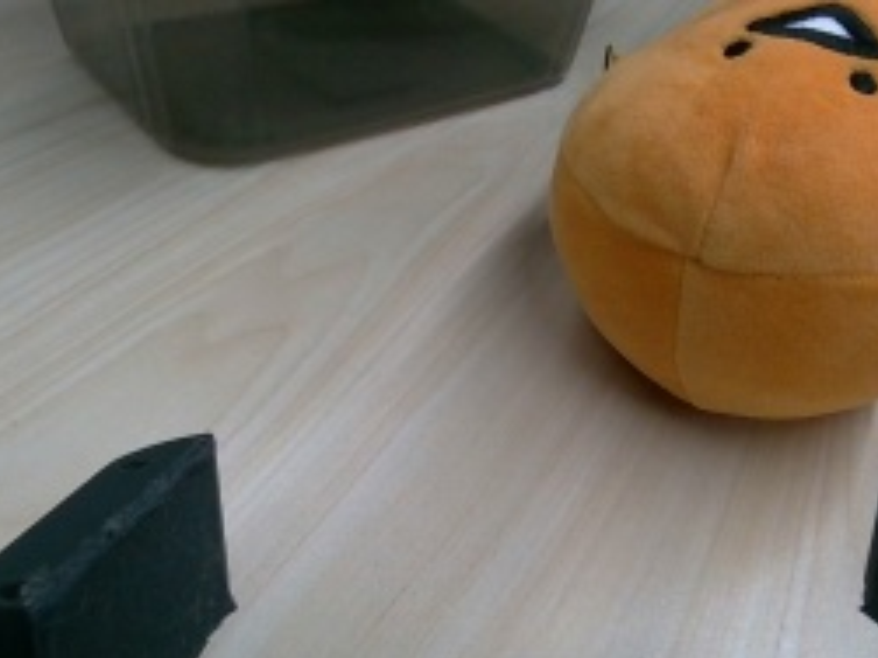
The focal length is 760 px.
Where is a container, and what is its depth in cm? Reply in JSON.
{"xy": [250, 78], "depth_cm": 25.7}
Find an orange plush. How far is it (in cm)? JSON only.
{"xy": [820, 176], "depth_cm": 14.7}
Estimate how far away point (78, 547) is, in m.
0.068
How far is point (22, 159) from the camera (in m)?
0.255
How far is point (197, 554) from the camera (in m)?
0.089
